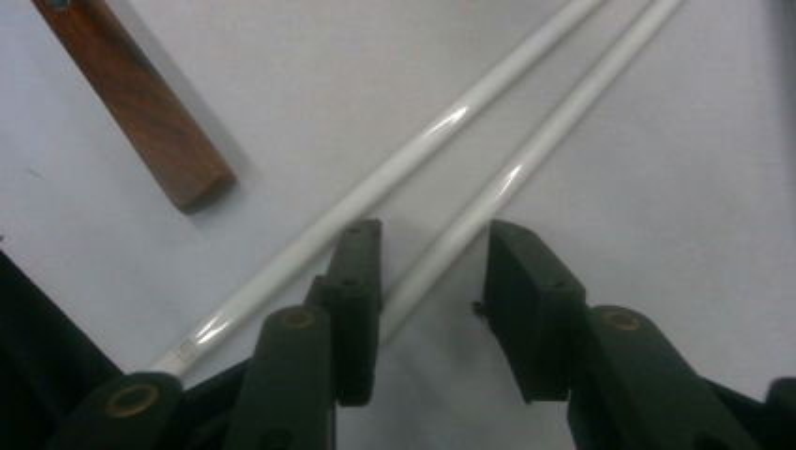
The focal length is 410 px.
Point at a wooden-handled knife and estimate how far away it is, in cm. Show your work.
Pixel: (175, 149)
Endpoints: (109, 111), (158, 75)
Span in the image = √((158 - 109)² + (111 - 75)²) = 61 px
True span ≈ 1.5 cm
Depth = focal length · true span / span in the image = 410 · 1.5 / 61 = 10.1 cm
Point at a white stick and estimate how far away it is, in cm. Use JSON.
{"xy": [428, 267], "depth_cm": 11.0}
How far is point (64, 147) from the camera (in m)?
0.111
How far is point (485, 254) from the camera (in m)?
0.110
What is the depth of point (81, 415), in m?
0.050
